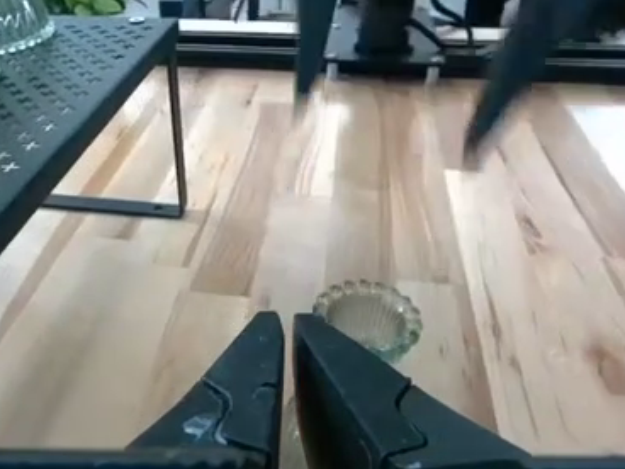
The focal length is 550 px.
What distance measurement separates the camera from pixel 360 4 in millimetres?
615

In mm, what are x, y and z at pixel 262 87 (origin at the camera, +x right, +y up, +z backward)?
(-56, 161, -608)

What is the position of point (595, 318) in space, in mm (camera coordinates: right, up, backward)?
(164, -50, -344)

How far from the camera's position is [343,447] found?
7.2 cm

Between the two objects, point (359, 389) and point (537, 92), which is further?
point (537, 92)

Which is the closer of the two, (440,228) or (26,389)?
(26,389)

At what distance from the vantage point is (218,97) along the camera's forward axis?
58.3 centimetres

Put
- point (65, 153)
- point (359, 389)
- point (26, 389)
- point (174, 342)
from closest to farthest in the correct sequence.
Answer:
point (359, 389) < point (65, 153) < point (26, 389) < point (174, 342)

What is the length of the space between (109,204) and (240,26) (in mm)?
401

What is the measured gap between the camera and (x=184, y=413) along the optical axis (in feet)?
0.213

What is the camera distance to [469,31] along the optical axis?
2.250 feet

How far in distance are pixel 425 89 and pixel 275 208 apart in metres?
0.279

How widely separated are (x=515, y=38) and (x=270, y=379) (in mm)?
132

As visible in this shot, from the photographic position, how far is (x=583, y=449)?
27.0 centimetres

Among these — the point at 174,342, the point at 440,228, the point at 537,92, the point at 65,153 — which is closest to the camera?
the point at 65,153

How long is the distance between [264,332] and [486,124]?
4.03 inches

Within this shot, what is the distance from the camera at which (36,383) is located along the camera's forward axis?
27.2cm

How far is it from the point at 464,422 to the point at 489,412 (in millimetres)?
236

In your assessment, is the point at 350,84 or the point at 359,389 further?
the point at 350,84

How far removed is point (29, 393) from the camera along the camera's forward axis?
26.7 centimetres

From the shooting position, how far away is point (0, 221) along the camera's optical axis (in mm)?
163

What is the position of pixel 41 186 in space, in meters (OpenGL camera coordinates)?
(-0.096, 0.017, -0.186)

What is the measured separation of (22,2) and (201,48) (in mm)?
378
